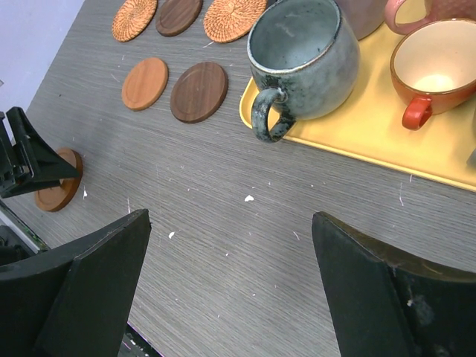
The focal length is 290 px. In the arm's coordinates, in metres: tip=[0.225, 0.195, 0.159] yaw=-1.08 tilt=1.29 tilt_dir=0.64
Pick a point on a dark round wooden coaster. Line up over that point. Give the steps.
Dark round wooden coaster: at (198, 92)
Spot straight below the gripper: (304, 252)
Gap right in the image ≈ -0.116 m
Gap up in the image ≈ 0.215 m
Image right, in the arm's axes = (cos(yaw), sin(yaw)) = (cos(-1.08), sin(-1.08)) = (0.471, -0.882)
Image up, in the arm's axes = (-sin(yaw), cos(yaw)) = (0.882, 0.471)
Move = gap right × image right + gap up × image up = -0.116 × (0.471, -0.882) + 0.215 × (0.882, 0.471) = (0.135, 0.204) m
New position = tip + move = (0.225, 0.195) + (0.135, 0.204) = (0.360, 0.399) m
Length of the move = √(0.135² + 0.204²) = 0.245 m
Already lined up (within 0.02 m)? 0.245 ≥ 0.02, so no
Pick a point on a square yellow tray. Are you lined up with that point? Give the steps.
Square yellow tray: at (364, 130)
Spot straight below the gripper: (304, 252)
Gap right in the image ≈ 0.070 m
Gap up in the image ≈ 0.108 m
Image right, in the arm's axes = (cos(yaw), sin(yaw)) = (cos(-1.08), sin(-1.08)) = (0.471, -0.882)
Image up, in the arm's axes = (-sin(yaw), cos(yaw)) = (0.882, 0.471)
Move = gap right × image right + gap up × image up = 0.070 × (0.471, -0.882) + 0.108 × (0.882, 0.471) = (0.128, -0.011) m
New position = tip + move = (0.225, 0.195) + (0.128, -0.011) = (0.353, 0.184) m
Length of the move = √(0.128² + (-0.011)²) = 0.128 m
Lined up (within 0.02 m)? 0.128 ≥ 0.02, so no
